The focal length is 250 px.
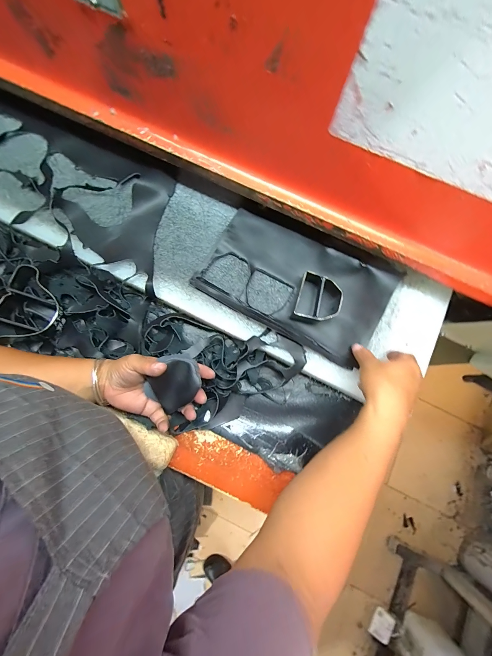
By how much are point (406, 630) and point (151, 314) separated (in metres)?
1.885

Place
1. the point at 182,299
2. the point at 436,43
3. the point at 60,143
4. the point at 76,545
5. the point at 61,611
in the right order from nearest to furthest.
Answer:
the point at 61,611 → the point at 76,545 → the point at 436,43 → the point at 182,299 → the point at 60,143

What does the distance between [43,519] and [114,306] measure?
293 millimetres

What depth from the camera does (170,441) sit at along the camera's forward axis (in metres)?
0.377

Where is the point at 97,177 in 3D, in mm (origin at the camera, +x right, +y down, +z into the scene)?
(-255, -259, 436)

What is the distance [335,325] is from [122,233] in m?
0.385

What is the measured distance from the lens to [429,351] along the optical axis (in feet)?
1.362

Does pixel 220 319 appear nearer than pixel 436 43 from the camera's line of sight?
No

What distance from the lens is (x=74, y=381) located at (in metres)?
0.337

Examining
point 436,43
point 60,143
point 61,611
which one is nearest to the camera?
point 61,611

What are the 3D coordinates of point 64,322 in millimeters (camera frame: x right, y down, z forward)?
(-295, -8, 412)

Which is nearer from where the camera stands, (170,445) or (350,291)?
(170,445)

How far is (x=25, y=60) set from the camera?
13.60 inches

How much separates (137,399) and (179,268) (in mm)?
215

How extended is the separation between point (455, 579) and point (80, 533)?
1.872 metres

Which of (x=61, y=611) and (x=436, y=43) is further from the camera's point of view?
(x=436, y=43)

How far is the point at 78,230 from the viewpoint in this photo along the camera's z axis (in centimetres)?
41.9

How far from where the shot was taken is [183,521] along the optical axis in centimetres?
41.8

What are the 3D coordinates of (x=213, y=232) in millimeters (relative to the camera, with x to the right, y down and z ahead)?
(-56, -164, 438)

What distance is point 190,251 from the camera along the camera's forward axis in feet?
1.413

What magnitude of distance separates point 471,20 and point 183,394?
16.82 inches

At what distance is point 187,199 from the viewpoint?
1.464ft

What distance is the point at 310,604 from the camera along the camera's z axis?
0.763 feet
